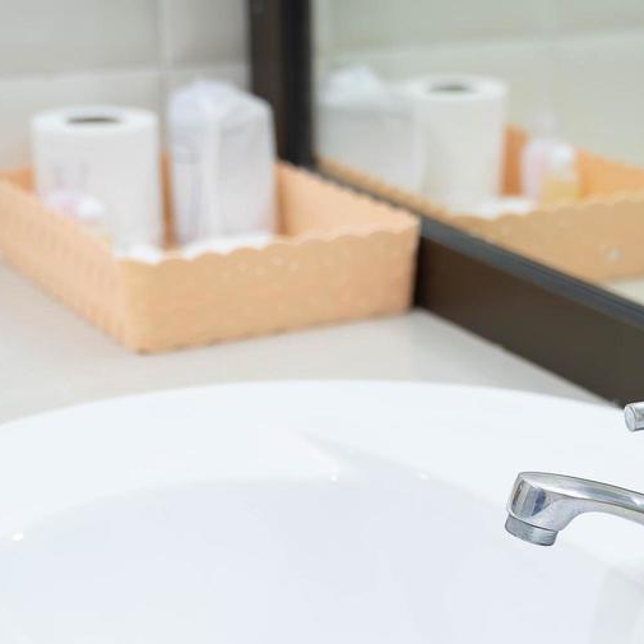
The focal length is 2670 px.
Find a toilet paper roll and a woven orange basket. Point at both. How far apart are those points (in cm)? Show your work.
Toilet paper roll: at (103, 167), depth ~ 164.5 cm
Woven orange basket: at (216, 286), depth ~ 155.1 cm
Difference in the image plane ~ 11.5 cm
Depth difference = 164.5 - 155.1 = 9.4 cm
Straight-line distance = sqrt(difference in the image plane**2 + depth difference**2) = sqrt(11.5**2 + 9.4**2) = 14.9 cm
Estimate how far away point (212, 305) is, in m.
1.558
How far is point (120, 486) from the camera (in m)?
1.303
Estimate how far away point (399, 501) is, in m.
1.309
